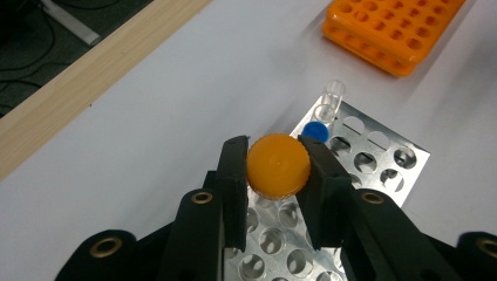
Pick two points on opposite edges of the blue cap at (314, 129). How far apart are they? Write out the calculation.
Actual span ≈ 1.5 cm
Opposite edges: (305, 126), (328, 134)
Span in the image = √((328 - 305)² + (134 - 126)²) = 24 px
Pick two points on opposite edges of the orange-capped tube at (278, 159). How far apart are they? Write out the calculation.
Actual span ≈ 2.3 cm
Opposite edges: (278, 134), (278, 199)
Span in the image = 199 - 134 = 65 px
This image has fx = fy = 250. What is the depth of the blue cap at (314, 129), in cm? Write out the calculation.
Depth = focal length · actual span / span in the image = 250 · 1.5 / 24 = 15.6 cm
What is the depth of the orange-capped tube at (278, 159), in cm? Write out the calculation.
Depth = focal length · actual span / span in the image = 250 · 2.3 / 65 = 8.8 cm
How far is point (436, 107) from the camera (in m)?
0.304
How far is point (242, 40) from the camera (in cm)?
35.0
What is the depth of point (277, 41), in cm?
34.8
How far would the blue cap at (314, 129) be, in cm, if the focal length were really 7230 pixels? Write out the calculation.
Depth = focal length · actual span / span in the image = 7230 · 1.5 / 24 = 451.9 cm
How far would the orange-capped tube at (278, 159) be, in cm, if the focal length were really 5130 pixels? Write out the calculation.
Depth = focal length · actual span / span in the image = 5130 · 2.3 / 65 = 181.5 cm
